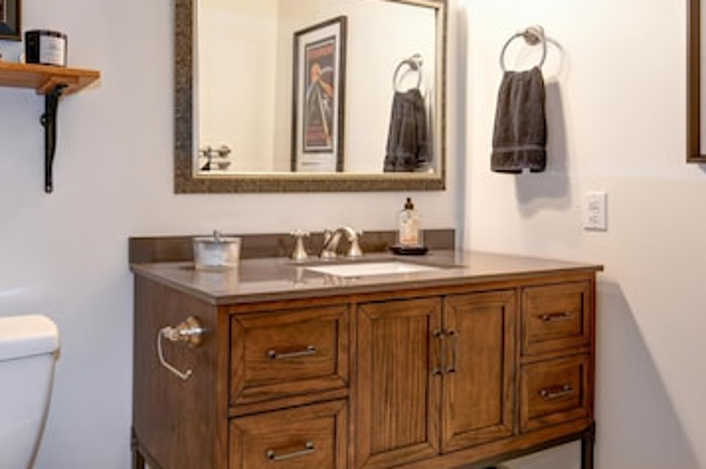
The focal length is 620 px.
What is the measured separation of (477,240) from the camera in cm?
247

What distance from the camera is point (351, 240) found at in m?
2.15

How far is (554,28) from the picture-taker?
85.2 inches

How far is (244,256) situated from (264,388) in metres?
0.64

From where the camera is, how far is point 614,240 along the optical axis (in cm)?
208

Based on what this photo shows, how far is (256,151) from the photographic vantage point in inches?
76.8

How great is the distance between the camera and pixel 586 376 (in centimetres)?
209

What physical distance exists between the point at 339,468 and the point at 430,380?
320 millimetres

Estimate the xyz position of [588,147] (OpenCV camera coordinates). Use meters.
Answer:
(0.72, -0.28, 2.11)

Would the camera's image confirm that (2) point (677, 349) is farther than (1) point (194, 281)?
Yes

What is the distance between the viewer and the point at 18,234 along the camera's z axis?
1.55 metres

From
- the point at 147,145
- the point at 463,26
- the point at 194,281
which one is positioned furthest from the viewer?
the point at 463,26

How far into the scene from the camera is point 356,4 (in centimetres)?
216

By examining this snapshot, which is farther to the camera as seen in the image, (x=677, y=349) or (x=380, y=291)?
(x=677, y=349)

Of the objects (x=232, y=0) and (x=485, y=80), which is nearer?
(x=232, y=0)

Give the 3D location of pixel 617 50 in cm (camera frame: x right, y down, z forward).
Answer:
(78, -56, 201)

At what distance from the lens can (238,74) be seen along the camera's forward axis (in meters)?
1.89

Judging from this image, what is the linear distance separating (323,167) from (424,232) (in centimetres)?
51

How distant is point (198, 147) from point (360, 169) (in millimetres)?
634

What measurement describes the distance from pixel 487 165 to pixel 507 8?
1.86ft

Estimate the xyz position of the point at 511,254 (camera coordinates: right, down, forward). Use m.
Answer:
(0.53, 0.06, 2.33)

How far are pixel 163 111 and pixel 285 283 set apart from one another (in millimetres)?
677

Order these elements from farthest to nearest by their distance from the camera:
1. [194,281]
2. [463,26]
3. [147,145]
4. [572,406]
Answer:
[463,26] → [572,406] → [147,145] → [194,281]
